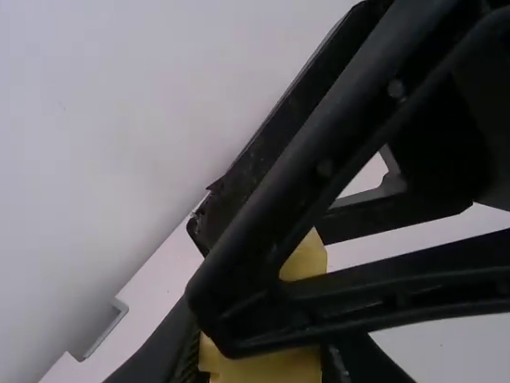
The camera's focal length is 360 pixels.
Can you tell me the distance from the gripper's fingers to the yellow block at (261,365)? 1.9 cm.
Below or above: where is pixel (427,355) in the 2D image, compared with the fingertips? Below.
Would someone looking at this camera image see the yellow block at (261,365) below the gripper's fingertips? Yes.
